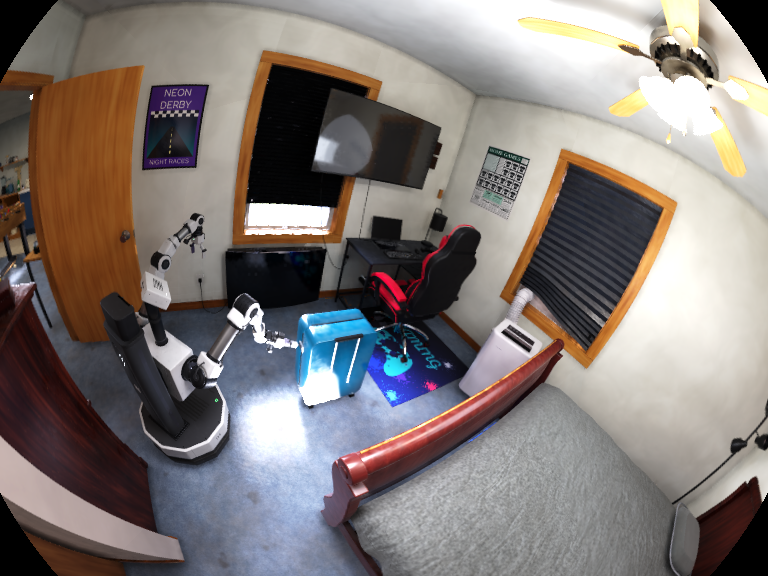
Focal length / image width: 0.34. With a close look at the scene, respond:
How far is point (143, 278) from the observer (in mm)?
732

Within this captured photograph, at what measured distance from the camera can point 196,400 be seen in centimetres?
112.9

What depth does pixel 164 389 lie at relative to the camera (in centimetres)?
80.6

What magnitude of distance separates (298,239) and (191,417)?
5.628 ft

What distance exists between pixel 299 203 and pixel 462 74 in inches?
78.38

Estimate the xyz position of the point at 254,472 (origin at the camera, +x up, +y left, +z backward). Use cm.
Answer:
(-105.5, 74.0, -111.1)

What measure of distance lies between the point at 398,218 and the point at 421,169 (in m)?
0.649

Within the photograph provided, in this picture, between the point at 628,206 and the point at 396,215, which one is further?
the point at 396,215

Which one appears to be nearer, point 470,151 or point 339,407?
point 339,407

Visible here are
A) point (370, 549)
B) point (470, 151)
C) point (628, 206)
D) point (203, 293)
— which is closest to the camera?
point (370, 549)

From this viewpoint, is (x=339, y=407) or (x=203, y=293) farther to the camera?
(x=203, y=293)

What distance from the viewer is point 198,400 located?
1136 mm

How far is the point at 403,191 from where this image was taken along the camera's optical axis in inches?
102.74

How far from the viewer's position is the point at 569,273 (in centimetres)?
183.8

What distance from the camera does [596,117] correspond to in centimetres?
132.1

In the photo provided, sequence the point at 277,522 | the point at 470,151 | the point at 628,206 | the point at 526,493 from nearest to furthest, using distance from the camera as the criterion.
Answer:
1. the point at 526,493
2. the point at 277,522
3. the point at 628,206
4. the point at 470,151

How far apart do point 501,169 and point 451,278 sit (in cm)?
132.5

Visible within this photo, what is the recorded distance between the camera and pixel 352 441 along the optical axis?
1.500 m

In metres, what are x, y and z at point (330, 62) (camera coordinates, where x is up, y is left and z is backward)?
(1.784, 0.423, -1.506)

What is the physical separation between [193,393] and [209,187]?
58.28 inches

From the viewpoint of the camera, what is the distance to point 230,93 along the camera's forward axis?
1292mm

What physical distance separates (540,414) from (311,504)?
4.514 ft

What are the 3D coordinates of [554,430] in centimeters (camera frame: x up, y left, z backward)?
(-78.4, -93.7, -108.0)
